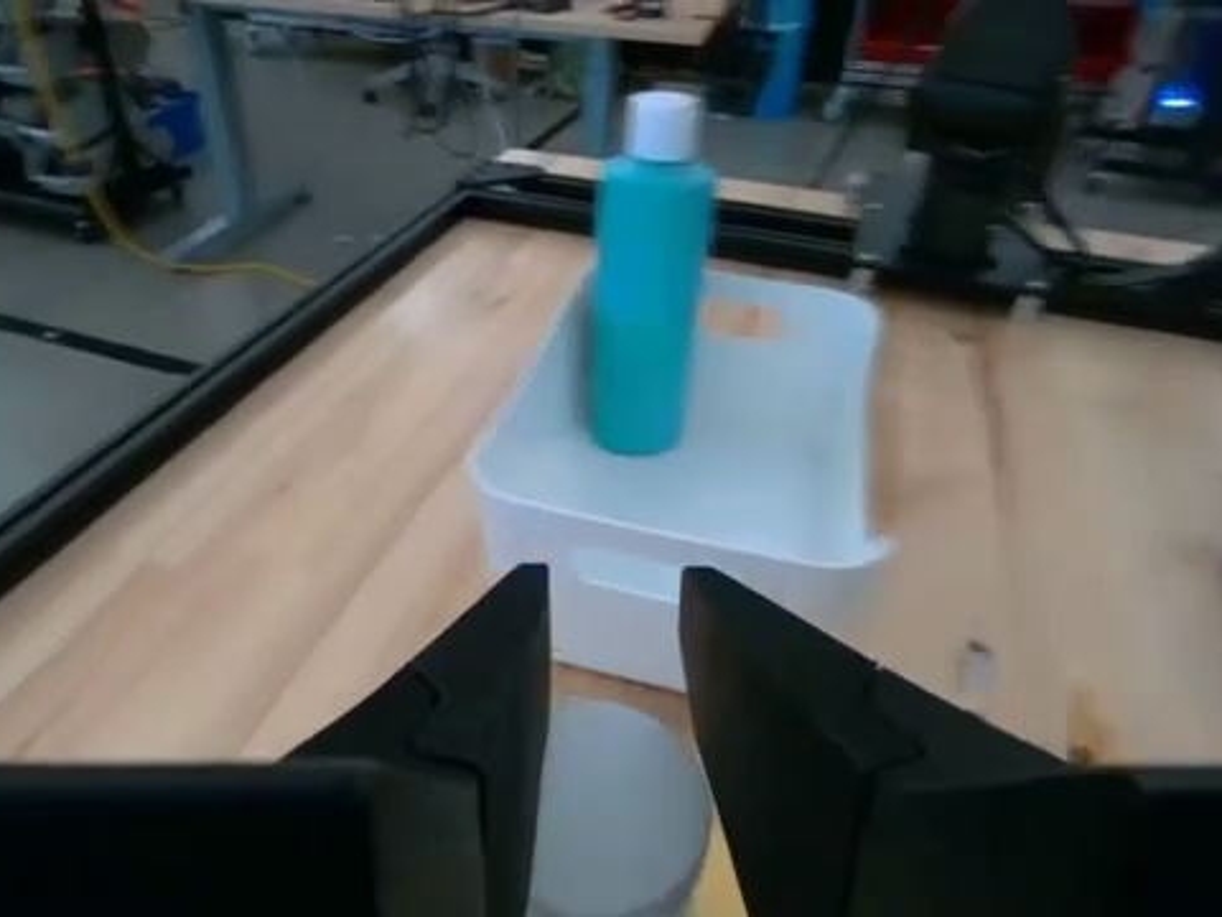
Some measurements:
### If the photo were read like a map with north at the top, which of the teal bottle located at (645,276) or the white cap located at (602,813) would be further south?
the white cap

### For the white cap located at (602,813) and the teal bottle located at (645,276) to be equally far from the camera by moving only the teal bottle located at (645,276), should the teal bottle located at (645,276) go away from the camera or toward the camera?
toward the camera

